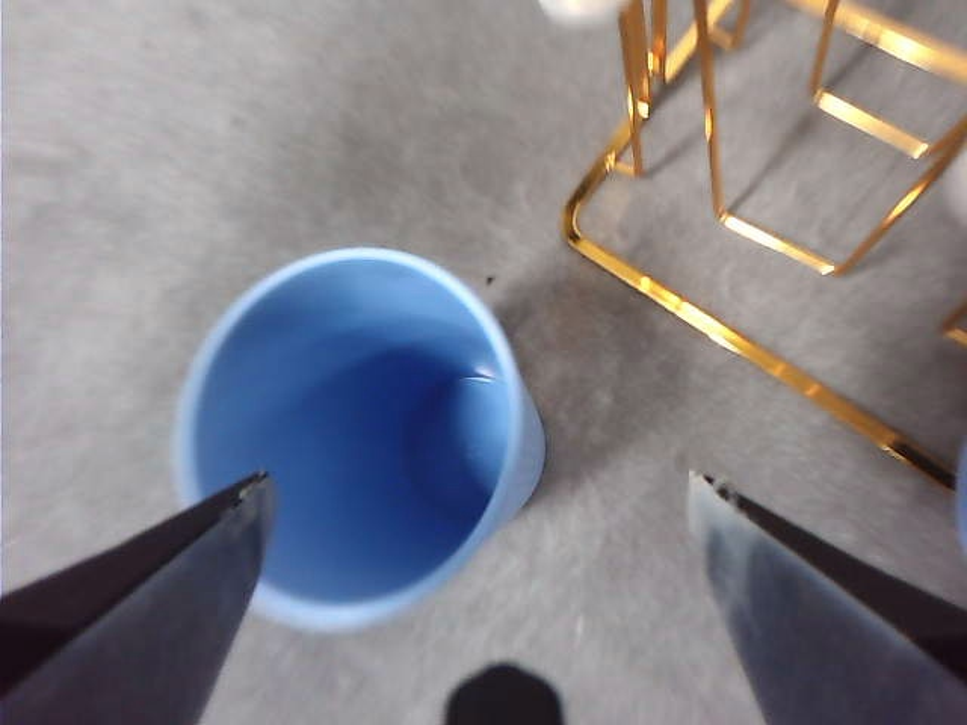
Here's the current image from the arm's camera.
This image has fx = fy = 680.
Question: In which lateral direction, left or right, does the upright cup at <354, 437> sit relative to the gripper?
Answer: Left

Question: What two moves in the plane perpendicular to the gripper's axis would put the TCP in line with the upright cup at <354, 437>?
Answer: 0.046 m left; 0.031 m down

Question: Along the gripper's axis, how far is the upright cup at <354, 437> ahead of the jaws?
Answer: 0.082 m

